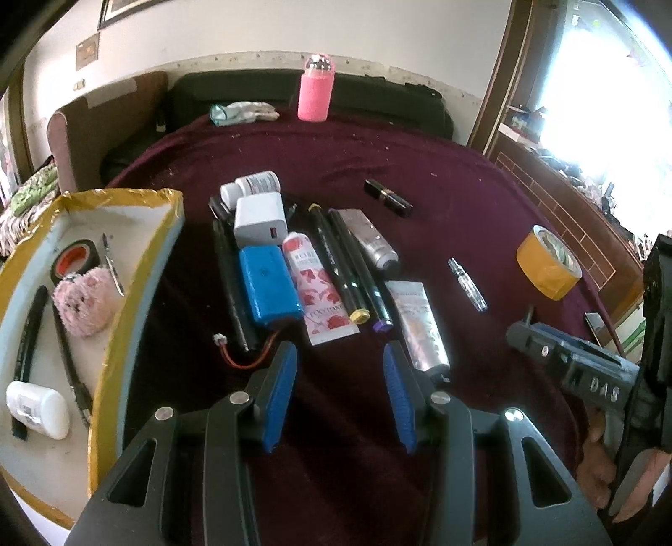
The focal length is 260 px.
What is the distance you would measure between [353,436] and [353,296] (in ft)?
0.323

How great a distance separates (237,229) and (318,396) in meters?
0.146

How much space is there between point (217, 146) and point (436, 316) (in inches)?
17.11

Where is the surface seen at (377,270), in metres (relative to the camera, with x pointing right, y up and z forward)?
(0.036, 0.013, 0.228)

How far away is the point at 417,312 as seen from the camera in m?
0.197

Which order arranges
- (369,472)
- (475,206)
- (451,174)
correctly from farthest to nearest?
(451,174) → (475,206) → (369,472)

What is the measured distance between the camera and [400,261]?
0.813 feet

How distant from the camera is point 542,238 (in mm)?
288

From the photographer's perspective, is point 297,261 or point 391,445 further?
point 297,261

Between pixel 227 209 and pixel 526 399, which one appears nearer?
pixel 526 399

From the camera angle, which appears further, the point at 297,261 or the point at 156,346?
the point at 297,261

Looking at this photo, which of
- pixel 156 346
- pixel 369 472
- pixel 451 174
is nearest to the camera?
pixel 369 472

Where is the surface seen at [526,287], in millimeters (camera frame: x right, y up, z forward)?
(242, -4, 267)

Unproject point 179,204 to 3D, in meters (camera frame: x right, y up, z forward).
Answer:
(-0.146, 0.075, 0.199)

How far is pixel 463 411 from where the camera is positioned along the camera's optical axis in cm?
6.8

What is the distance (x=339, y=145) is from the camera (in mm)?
444

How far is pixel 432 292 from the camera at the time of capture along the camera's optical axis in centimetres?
22.7

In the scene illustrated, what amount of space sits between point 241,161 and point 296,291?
27.7 cm

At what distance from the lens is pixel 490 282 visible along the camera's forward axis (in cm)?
25.7

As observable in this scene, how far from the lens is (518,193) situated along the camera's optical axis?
51.0cm

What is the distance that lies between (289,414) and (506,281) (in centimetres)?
27.8

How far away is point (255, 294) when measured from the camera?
17.0 centimetres

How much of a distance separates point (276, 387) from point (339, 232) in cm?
17.8
